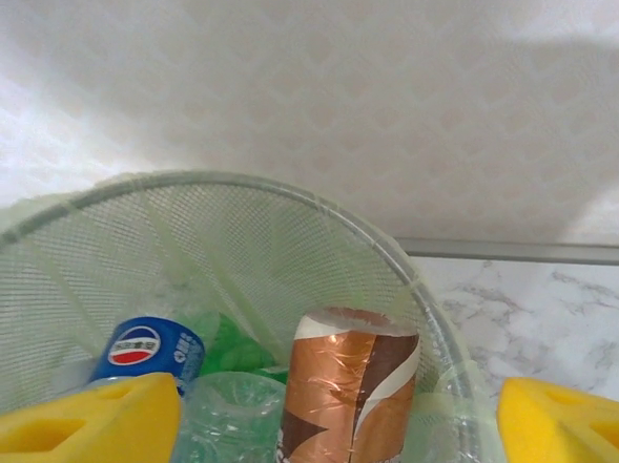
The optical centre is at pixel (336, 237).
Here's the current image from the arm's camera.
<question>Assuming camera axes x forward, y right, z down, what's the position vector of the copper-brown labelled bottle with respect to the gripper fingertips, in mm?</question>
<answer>75, 6, 31</answer>
